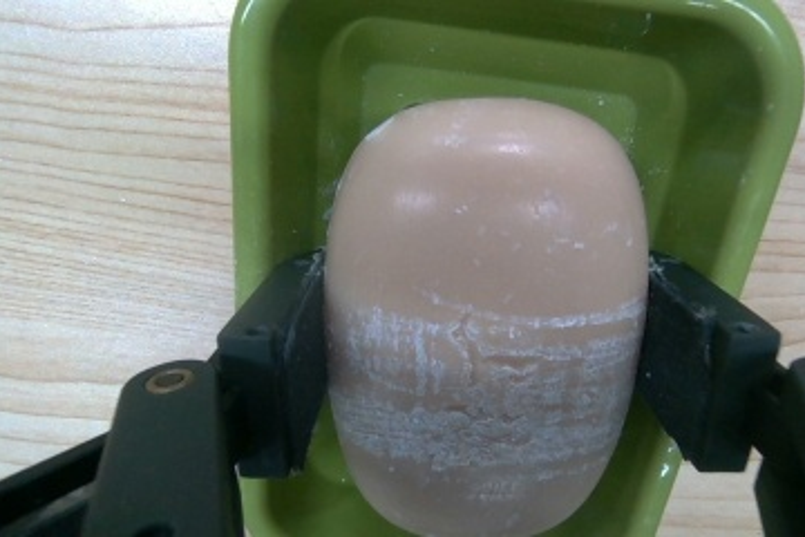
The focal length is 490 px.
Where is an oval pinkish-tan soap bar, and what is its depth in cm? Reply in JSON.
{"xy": [486, 267], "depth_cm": 7.1}
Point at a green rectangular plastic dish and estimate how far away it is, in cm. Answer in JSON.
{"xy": [727, 54], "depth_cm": 7.9}
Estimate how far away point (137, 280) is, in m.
0.125
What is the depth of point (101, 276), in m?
0.124
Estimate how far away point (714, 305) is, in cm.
7.5
